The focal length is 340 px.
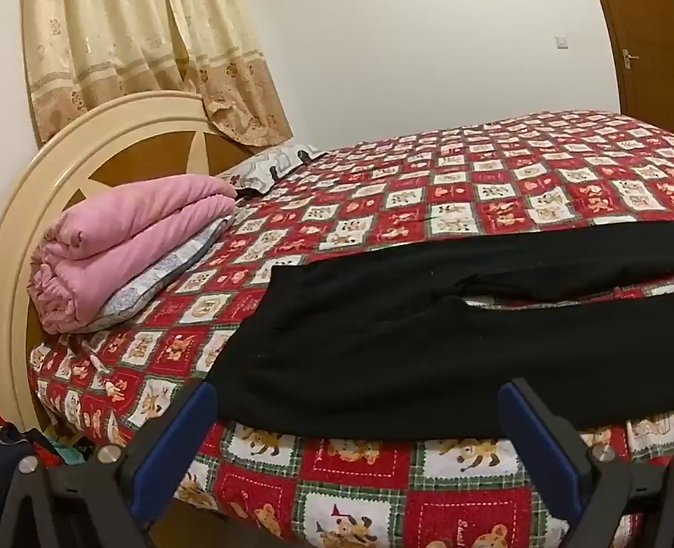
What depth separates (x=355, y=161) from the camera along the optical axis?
1229 millimetres

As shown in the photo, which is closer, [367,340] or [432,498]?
[432,498]

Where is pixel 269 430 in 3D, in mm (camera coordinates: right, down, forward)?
(-65, 146, 290)

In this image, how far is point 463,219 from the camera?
0.536 metres

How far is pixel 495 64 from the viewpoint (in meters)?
1.814

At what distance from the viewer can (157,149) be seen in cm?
109.1

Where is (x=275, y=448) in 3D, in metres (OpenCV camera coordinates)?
(-0.059, 0.162, 0.282)

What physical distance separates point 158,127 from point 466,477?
1376mm

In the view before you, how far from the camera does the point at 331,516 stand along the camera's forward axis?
0.724 feet

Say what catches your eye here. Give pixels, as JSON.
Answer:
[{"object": "bedspread", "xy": [420, 171]}]

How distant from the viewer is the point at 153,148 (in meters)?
1.075

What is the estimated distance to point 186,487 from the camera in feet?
0.935

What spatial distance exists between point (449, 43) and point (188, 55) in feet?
5.469

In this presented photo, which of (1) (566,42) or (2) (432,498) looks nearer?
(2) (432,498)

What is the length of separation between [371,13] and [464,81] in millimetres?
813

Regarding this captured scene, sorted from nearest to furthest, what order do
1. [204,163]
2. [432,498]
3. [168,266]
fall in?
[432,498], [168,266], [204,163]

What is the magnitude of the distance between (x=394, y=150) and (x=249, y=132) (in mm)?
812

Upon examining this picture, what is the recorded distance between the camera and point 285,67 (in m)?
2.161
